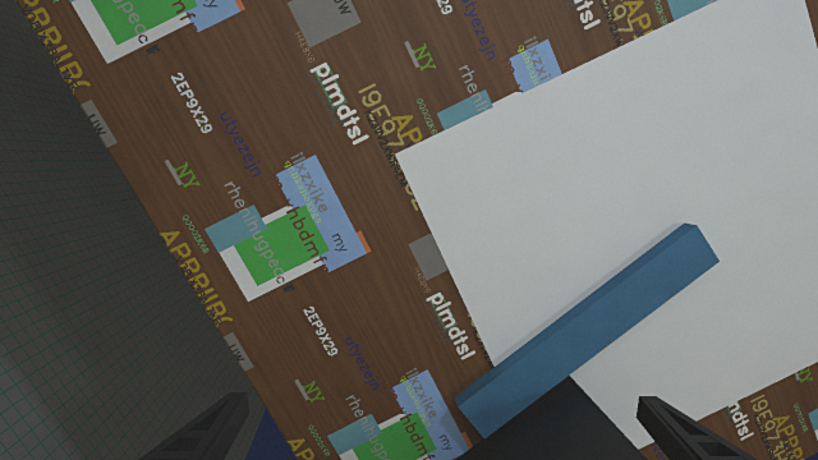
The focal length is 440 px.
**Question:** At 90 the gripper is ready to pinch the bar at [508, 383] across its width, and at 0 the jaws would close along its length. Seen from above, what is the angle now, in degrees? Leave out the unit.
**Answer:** 38

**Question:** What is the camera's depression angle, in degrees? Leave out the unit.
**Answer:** 80

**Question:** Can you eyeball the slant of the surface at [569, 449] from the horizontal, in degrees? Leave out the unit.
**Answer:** 90

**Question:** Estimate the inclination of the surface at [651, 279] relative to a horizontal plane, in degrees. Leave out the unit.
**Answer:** 0

